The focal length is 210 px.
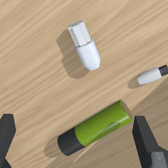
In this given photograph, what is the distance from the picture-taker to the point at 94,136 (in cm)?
18.6

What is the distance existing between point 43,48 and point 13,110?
0.068m

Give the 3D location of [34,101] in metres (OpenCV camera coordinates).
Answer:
(-0.045, 0.016, 0.193)

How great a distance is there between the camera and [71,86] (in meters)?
0.185

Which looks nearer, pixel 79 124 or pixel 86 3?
pixel 86 3

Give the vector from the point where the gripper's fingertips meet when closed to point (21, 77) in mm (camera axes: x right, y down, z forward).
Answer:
(-45, -35, 20)

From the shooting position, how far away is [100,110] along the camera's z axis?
198mm

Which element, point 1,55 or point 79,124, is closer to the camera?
point 1,55

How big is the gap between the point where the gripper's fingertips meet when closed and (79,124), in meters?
0.035

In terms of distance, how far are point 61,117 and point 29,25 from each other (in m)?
0.088

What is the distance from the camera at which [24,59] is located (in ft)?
0.567

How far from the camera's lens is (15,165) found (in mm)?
235

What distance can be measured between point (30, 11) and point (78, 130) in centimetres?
10.5

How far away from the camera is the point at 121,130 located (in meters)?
0.210

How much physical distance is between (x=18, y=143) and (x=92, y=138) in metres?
0.081

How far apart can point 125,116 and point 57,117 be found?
0.215 ft

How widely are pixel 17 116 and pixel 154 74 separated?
0.129 m

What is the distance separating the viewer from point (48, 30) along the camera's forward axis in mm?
161

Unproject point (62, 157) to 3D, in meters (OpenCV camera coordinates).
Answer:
(-0.023, 0.079, 0.229)

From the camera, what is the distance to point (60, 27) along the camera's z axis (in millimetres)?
160

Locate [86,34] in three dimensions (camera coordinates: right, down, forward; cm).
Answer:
(0.2, -3.5, 15.2)

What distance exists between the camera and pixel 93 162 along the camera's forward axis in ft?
0.764
